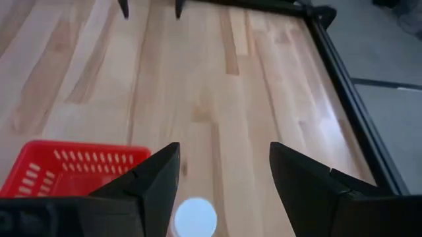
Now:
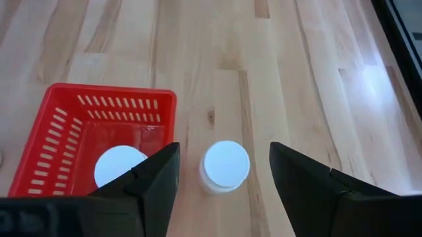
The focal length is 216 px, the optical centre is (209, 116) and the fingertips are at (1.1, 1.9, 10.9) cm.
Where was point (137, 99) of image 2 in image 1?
[113, 154]
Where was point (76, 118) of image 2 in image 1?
[49, 172]
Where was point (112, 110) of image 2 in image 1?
[87, 164]
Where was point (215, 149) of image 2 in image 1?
[185, 207]
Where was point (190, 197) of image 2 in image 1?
out of view
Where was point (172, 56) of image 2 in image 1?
[150, 108]
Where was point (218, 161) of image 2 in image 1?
[188, 217]
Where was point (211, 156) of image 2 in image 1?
[182, 213]
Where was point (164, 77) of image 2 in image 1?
[141, 128]
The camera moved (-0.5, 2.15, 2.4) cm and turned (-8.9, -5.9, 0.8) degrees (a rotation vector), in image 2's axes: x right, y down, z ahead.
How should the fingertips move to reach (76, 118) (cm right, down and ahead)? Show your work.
Same point in image 1: (49, 172)
Lens distortion: small
Without the rotation = (49, 172) rotated by (8.9, 5.9, -0.8) degrees = (85, 137)
Shift in y = 137 - 118 = 19 px
Pixels from centre = 137 - 116 = 21 px
Depth = (focal length × move down - pixels from centre × move ahead) / shift = (216 × 2.15 - 21 × 2.4) / 19 = (464.4 - 50.4) / 19 = 414 / 19 = 21.8 cm
Right of the camera ≈ -13.6 cm
Down from the camera ≈ 0.2 cm
Offset = (right, down, depth) - fingertips = (-13.6, 0.2, 21.8) - (1.1, 1.9, 10.9) = (-14.7, -1.7, 10.9) cm
Would the fingertips close on that exact spot? no
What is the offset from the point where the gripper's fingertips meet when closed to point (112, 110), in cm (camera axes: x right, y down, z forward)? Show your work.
Same point in image 1: (87, 164)
Lens distortion: small
Without the rotation = (87, 164) rotated by (8.9, 5.9, -0.8) degrees = (117, 130)
Shift in y = 130 - 110 = 20 px
Pixels from centre = 130 - 116 = 14 px
Depth = (focal length × move down - pixels from centre × move ahead) / shift = (216 × 2.15 - 14 × 2.4) / 20 = (464.4 - 33.6) / 20 = 430.8 / 20 = 21.5 cm
Right of the camera = (x - centre x) × depth / focal length = (112 - 209) × 21.5 / 216 = -9.7 cm
Down from the camera = (y - centre y) × depth / focal length = (110 - 116) × 21.5 / 216 = -0.6 cm
Offset = (right, down, depth) - fingertips = (-9.7, -0.6, 21.5) - (1.1, 1.9, 10.9) = (-10.8, -2.5, 10.6) cm
Would the fingertips close on that exact spot? no
